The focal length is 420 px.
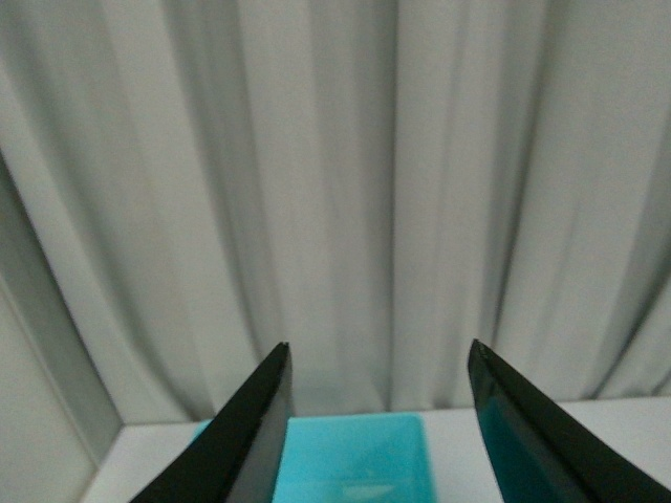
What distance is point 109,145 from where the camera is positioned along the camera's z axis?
1.251 ft

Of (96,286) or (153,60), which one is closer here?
(153,60)

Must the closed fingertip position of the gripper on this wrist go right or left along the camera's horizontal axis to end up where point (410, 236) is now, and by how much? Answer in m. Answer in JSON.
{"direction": "right", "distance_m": 0.065}

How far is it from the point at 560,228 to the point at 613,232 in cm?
5.6

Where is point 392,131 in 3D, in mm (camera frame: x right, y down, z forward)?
(52, -114, 376)

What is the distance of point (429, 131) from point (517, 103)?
8.3 centimetres

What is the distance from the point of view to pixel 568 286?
44.2 cm

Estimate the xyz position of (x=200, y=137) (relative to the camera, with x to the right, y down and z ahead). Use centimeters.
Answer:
(-11.8, -10.5, 36.6)

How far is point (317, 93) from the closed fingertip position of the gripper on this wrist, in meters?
0.298

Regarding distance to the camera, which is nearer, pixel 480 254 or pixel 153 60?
pixel 153 60

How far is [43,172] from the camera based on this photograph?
36.6 centimetres

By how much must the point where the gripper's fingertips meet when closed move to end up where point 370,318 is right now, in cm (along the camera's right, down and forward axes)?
(3.1, 4.7, 37.3)

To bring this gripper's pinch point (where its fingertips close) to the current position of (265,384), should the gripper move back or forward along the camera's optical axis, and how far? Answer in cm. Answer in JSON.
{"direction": "back", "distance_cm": 2.0}

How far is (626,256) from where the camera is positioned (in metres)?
0.423

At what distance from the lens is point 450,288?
0.447 meters

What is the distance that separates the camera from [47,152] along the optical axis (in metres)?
0.365

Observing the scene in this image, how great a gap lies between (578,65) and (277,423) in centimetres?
39.1

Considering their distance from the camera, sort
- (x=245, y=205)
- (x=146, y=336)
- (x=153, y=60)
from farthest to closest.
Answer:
1. (x=146, y=336)
2. (x=245, y=205)
3. (x=153, y=60)

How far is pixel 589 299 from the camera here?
0.453 m

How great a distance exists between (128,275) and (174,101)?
199 millimetres

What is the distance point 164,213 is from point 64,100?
0.125 m

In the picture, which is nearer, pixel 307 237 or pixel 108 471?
pixel 307 237

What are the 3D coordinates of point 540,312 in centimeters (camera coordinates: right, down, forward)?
(22.7, 6.1, 46.0)

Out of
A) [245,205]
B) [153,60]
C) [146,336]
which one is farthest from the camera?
[146,336]

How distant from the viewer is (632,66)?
339mm

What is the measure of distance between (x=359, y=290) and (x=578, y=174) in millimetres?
237

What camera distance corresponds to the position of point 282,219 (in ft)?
1.330
